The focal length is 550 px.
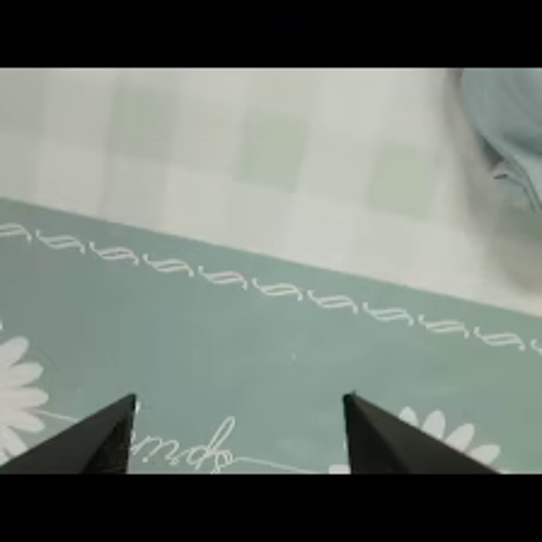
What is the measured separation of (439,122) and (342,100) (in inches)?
2.28

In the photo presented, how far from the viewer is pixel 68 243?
1.189 feet

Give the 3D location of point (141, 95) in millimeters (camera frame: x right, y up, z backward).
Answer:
(-57, 125, -336)

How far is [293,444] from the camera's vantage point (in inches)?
14.95

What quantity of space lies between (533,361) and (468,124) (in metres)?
0.155

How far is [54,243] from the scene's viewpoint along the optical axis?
36.3 centimetres

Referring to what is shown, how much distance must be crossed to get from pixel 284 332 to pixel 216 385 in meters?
0.059

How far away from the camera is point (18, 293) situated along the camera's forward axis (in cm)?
37.3

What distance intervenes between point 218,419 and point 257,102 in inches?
8.16

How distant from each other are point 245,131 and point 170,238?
81 mm

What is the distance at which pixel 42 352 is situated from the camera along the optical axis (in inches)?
14.99

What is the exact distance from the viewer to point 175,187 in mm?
348

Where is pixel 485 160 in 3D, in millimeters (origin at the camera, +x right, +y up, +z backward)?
(148, 83, -328)

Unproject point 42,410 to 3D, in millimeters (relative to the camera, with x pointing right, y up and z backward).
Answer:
(-135, -76, -389)

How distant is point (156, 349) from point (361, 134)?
189 mm

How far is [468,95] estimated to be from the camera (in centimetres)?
31.9

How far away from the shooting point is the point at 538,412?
362 mm

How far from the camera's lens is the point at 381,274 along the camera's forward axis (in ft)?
1.149
